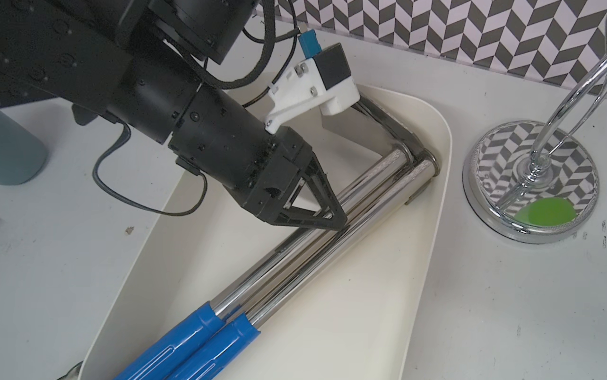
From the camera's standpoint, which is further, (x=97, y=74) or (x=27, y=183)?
(x=27, y=183)

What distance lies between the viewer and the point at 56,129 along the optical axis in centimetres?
50.6

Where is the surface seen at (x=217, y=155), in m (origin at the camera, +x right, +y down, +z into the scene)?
(-0.062, -0.022, 0.245)

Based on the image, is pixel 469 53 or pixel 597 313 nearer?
pixel 597 313

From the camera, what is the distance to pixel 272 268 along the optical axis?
0.307m

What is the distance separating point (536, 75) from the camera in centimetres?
43.4

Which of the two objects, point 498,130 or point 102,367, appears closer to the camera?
point 102,367

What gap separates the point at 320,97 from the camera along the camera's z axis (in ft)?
0.931

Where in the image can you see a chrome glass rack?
(532, 185)

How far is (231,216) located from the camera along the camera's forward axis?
0.393 metres

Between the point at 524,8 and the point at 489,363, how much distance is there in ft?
1.274

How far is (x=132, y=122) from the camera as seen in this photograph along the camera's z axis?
0.770 feet

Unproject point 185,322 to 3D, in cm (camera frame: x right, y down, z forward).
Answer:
(-10.8, 11.5, 29.1)

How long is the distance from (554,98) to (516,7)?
4.89 inches

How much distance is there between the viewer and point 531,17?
1.290ft

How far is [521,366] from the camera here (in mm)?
279

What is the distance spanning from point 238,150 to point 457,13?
36.6 cm

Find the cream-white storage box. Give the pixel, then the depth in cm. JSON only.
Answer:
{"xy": [331, 356], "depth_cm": 30.5}

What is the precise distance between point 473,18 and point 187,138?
399 millimetres
